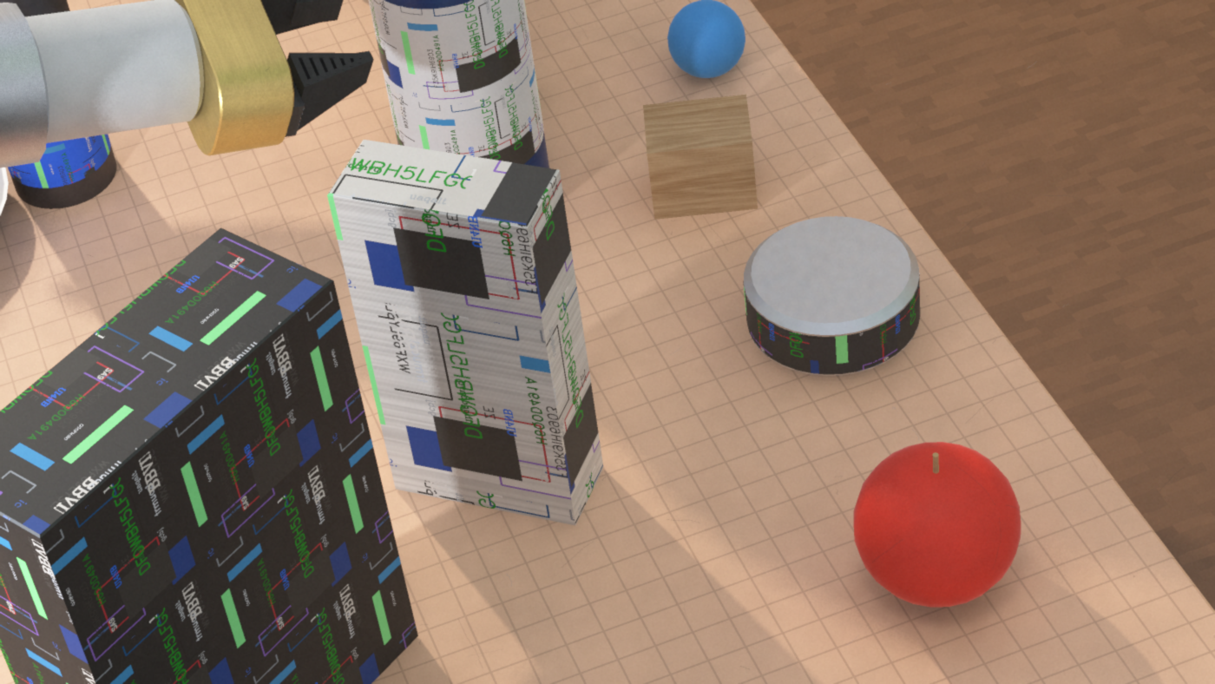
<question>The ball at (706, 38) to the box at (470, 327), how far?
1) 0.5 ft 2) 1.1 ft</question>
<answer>2</answer>
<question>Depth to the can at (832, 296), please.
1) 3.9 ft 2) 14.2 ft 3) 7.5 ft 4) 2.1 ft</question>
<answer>1</answer>
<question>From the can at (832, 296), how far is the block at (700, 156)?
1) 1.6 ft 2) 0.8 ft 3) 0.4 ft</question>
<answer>3</answer>
